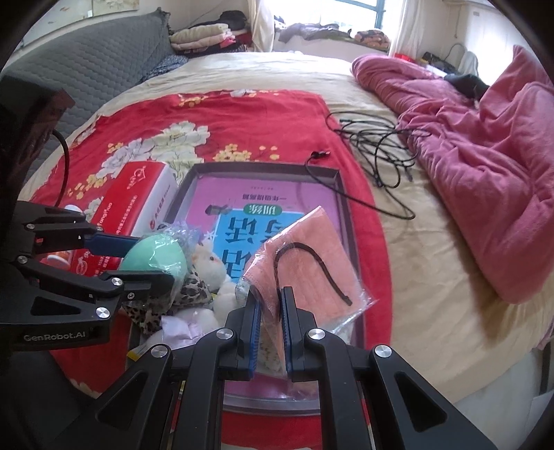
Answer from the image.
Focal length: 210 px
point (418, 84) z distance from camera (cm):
47.5
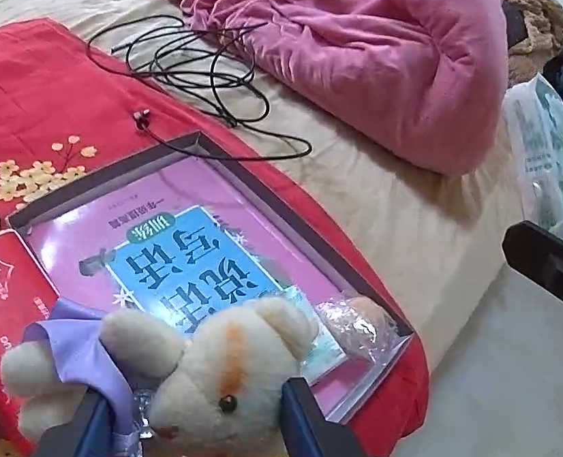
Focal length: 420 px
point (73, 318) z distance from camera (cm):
11.5
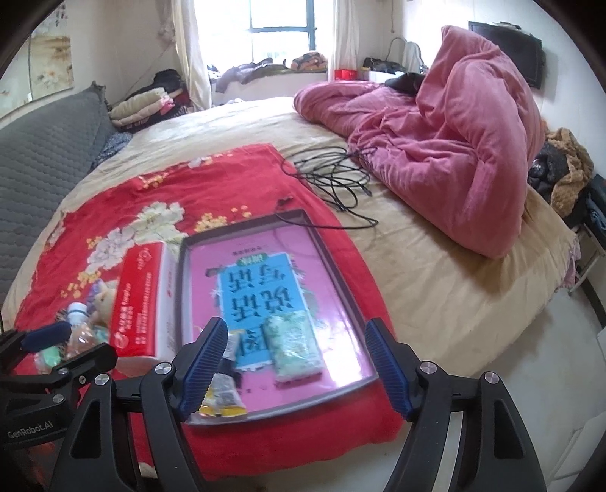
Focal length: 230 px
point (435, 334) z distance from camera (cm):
27.2
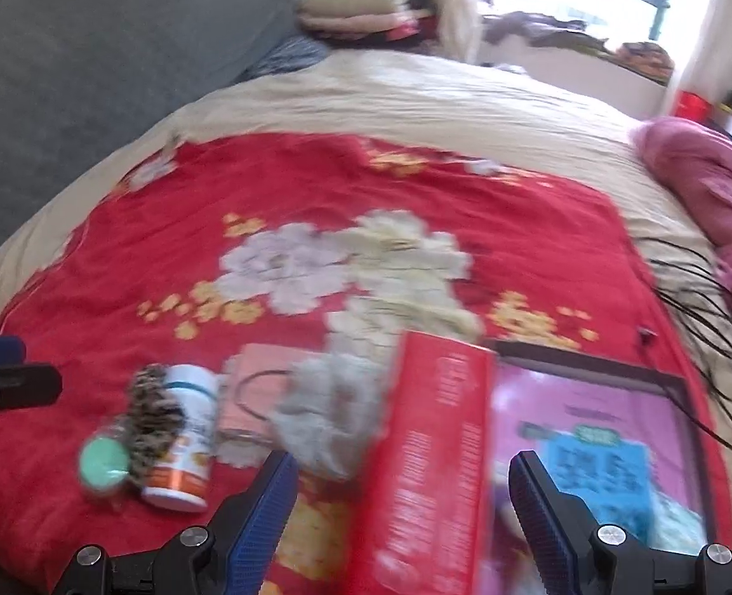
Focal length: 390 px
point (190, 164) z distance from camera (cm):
61.6
